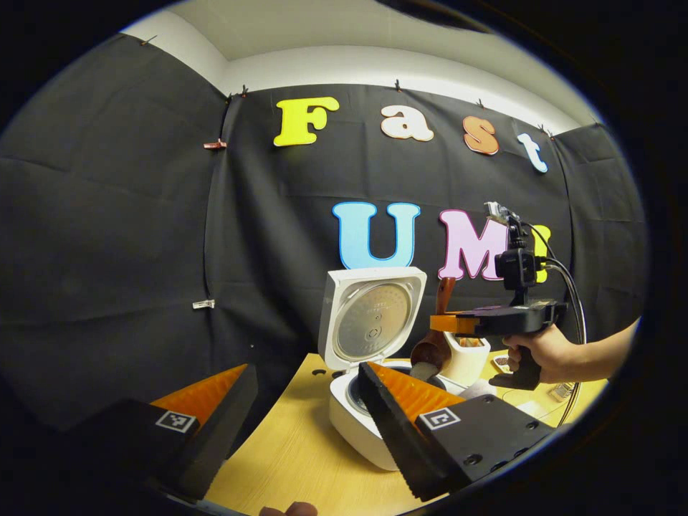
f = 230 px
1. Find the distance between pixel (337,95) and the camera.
0.824 m
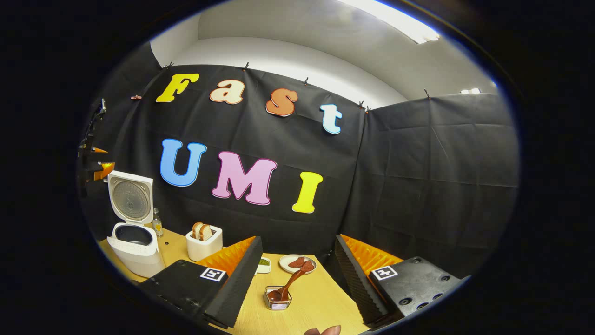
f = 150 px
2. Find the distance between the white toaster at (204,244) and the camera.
0.452 m
